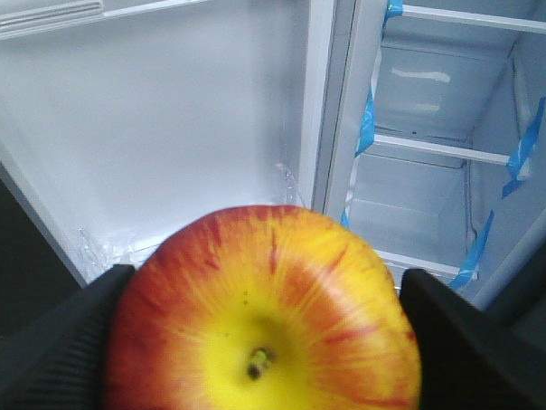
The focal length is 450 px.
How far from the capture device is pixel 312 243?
3.79 inches

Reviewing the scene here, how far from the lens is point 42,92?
39.1 centimetres

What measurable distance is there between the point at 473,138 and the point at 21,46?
3.502 ft

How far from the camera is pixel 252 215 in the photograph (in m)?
0.102

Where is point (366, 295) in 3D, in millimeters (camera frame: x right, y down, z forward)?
(19, 18, 93)

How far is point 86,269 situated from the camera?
55.3 centimetres

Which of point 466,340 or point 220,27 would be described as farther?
point 220,27

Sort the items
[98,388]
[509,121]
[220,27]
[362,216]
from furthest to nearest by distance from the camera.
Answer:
[362,216] → [509,121] → [220,27] → [98,388]

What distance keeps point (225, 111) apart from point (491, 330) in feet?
1.422

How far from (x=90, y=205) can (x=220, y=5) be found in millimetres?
270

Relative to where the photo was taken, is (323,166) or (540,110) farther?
(540,110)

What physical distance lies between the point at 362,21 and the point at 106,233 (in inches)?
15.25

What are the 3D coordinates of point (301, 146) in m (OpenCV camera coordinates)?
(0.032, -0.070, 0.534)

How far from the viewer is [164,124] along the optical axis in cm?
47.3

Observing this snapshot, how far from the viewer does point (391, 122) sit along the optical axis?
1.210 m

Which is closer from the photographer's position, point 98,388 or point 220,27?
point 98,388

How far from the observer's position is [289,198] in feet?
1.999

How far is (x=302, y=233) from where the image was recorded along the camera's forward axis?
0.322 ft

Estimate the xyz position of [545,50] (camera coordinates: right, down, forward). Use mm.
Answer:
(483, -275, 806)

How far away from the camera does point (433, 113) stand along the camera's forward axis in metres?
1.153

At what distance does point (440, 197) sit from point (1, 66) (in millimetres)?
1118

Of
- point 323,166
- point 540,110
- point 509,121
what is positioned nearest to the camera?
point 323,166

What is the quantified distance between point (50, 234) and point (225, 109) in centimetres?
23.7
